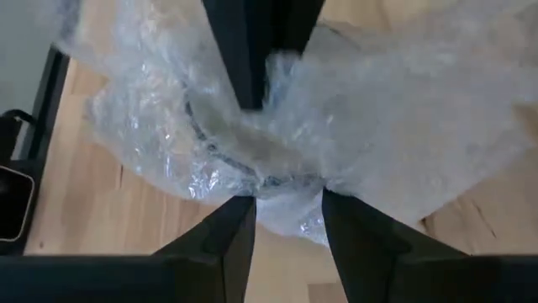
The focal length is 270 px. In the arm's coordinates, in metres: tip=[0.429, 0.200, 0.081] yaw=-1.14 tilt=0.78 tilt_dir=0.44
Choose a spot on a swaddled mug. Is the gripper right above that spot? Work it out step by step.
Swaddled mug: at (236, 135)
Going straight down, the gripper lands at: (295, 199)
Offset right in the image ~ -0.022 m
Offset up in the image ~ 0.019 m
Image right, in the arm's axes = (cos(yaw), sin(yaw)) = (cos(-1.14), sin(-1.14)) = (0.418, -0.909)
Image up, in the arm's axes = (-sin(yaw), cos(yaw)) = (0.909, 0.418)
Move = offset right * image right + offset up * image up = -0.022 * (0.418, -0.909) + 0.019 * (0.909, 0.418) = (0.008, 0.028) m
Goal = tip + move = (0.429, 0.200) + (0.008, 0.028) = (0.437, 0.228) m
Distance to move = sqrt(0.008**2 + 0.028**2) = 0.029 m
Lined up (within 0.02 m)? 0.029 >= 0.02, so no
